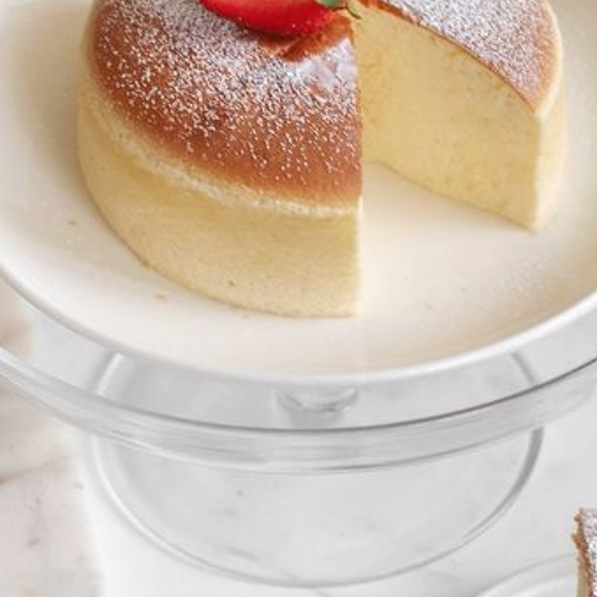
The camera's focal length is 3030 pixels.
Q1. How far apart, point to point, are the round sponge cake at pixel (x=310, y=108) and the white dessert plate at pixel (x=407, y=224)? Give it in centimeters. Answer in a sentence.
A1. The round sponge cake at pixel (x=310, y=108) and the white dessert plate at pixel (x=407, y=224) are 6.2 centimeters apart.

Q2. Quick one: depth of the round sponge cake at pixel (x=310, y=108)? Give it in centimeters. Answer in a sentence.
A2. The camera sees the round sponge cake at pixel (x=310, y=108) at a depth of 85.1 centimeters.

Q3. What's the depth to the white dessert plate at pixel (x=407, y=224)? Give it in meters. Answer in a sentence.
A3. The camera is separated from the white dessert plate at pixel (x=407, y=224) by 0.894 meters.

